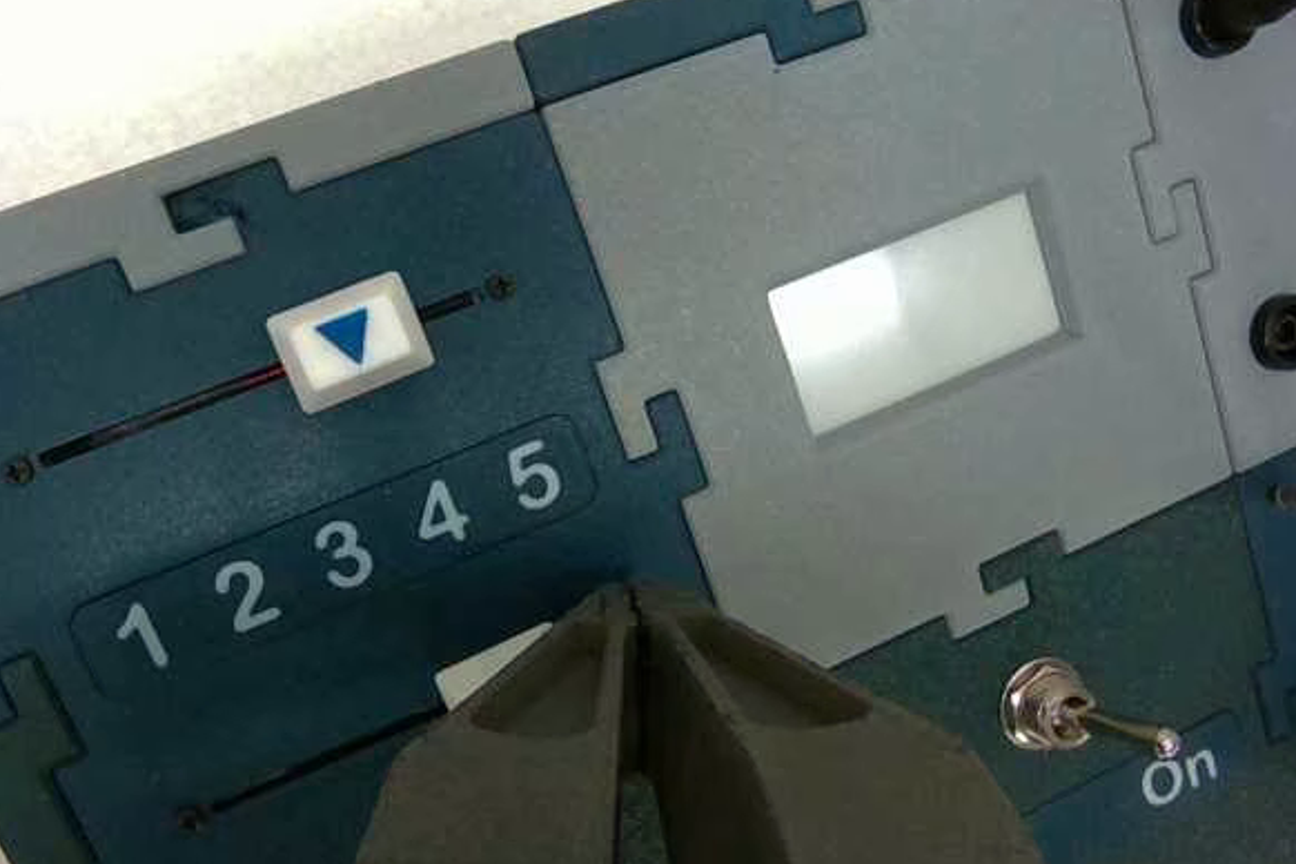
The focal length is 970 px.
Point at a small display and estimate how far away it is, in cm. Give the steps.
Position in the image: (918, 312)
Endpoints: (890, 244), (946, 384)
Size in pixels = sqrt((946 - 890)^2 + (384 - 244)^2) = 151 px
True size ≈ 2.5 cm
Depth = focal length * true size / size in pixels = 970 * 2.5 / 151 = 16.1 cm
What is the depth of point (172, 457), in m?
0.134
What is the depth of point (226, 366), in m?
0.134
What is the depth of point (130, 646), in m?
0.135
